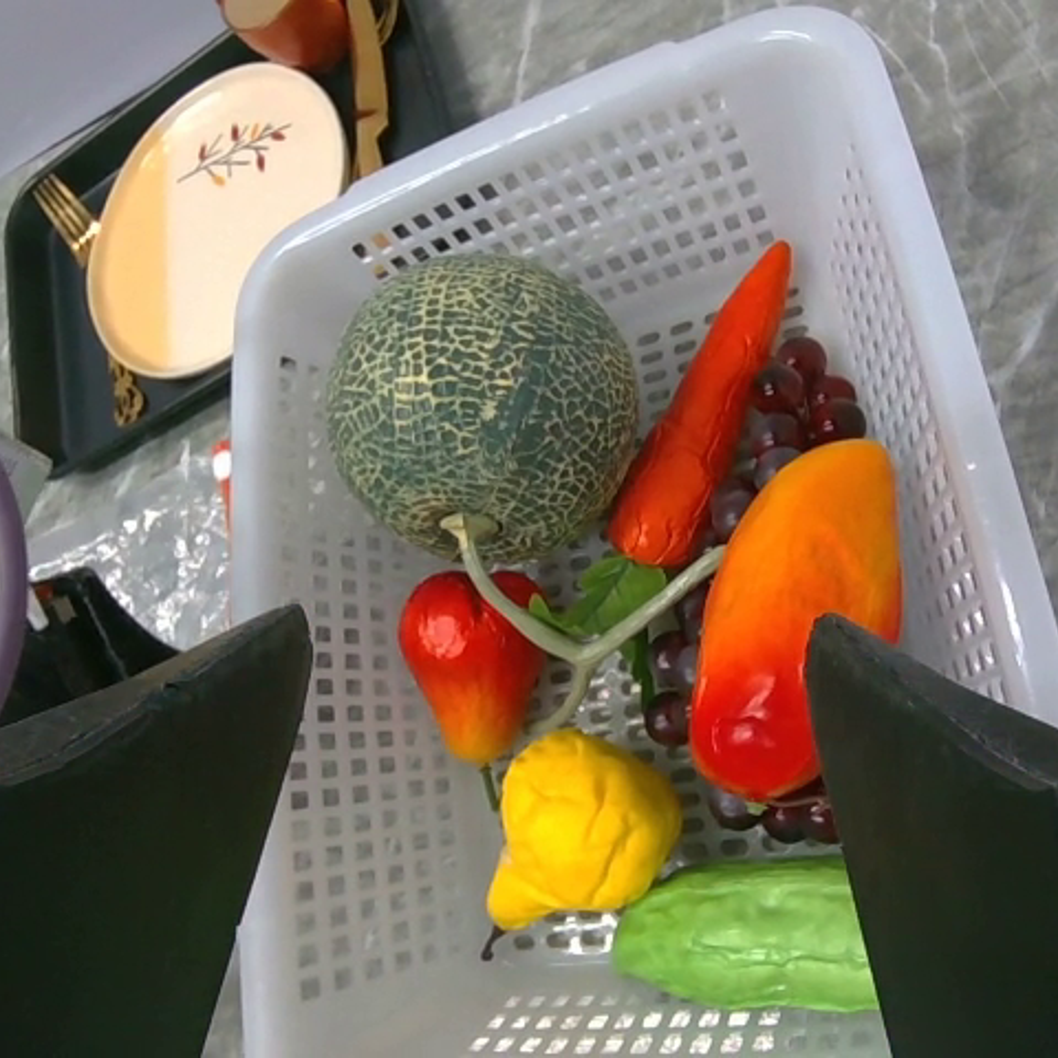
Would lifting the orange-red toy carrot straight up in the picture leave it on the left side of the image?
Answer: No.
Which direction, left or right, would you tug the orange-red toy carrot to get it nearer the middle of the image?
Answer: Left.
